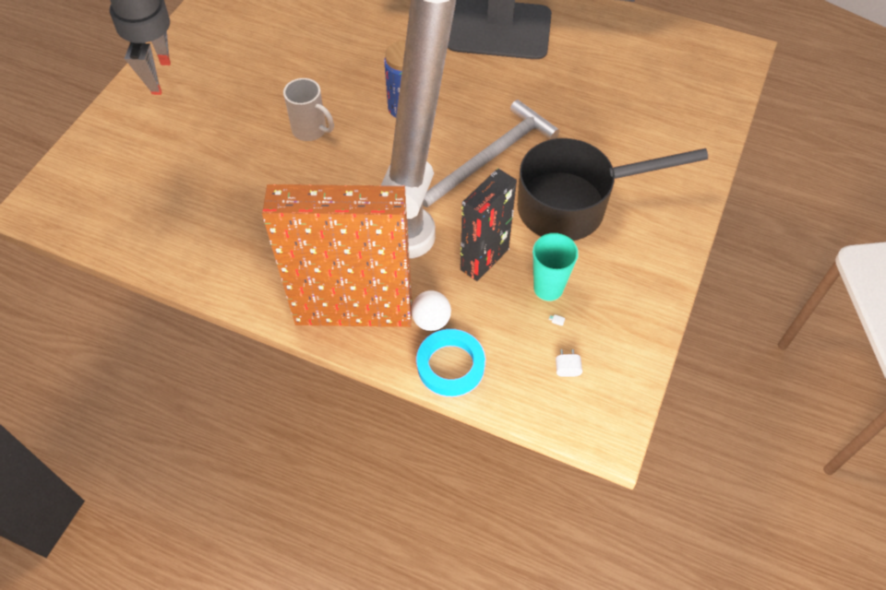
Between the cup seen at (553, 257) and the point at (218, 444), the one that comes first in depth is the cup seen at (553, 257).
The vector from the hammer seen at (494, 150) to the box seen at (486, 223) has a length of 31 cm.
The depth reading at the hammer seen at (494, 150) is 163 cm.
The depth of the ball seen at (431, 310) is 140 cm.
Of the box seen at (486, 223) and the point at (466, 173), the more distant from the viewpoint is the point at (466, 173).
